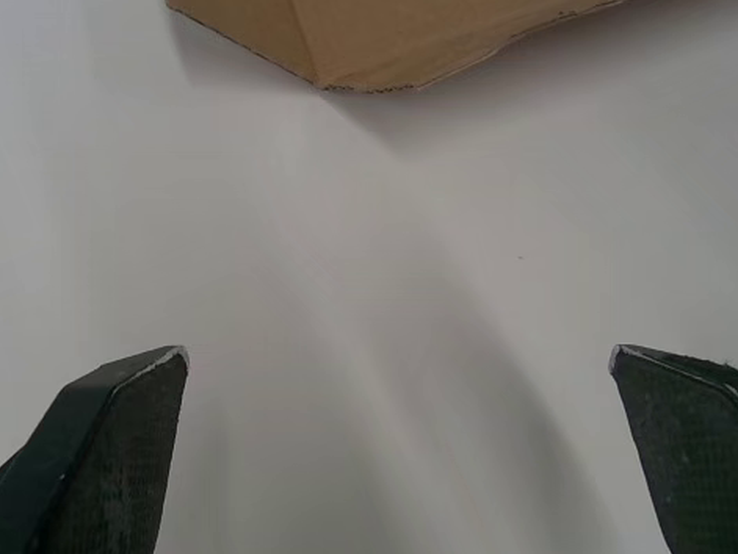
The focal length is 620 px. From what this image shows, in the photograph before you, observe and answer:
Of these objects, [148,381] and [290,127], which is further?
[290,127]

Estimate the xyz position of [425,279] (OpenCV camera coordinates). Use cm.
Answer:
(1.4, 0.0, 15.1)

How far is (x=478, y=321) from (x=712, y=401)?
0.072m

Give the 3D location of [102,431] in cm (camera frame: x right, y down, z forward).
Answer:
(-2.9, 1.7, 6.8)

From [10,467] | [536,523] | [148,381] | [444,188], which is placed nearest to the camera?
[10,467]

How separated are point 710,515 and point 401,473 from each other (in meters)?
0.066

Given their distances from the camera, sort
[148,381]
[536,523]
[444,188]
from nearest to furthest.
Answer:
[148,381], [536,523], [444,188]

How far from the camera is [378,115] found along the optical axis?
0.173m

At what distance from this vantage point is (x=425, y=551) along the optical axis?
0.405ft

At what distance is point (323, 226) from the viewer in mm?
159

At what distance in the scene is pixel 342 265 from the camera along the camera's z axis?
154 mm

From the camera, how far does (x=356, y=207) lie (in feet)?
0.528

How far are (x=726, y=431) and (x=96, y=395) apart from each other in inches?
2.88

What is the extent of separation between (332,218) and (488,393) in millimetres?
58

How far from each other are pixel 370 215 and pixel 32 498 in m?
0.113

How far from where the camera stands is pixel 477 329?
0.475 ft

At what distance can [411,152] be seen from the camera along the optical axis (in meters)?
0.168

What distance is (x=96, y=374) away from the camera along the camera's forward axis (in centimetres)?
7.9

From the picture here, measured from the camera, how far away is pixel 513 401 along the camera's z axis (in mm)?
137

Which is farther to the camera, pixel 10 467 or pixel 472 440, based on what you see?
pixel 472 440

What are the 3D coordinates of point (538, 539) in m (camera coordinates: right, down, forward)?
(0.034, 0.052, 0.124)
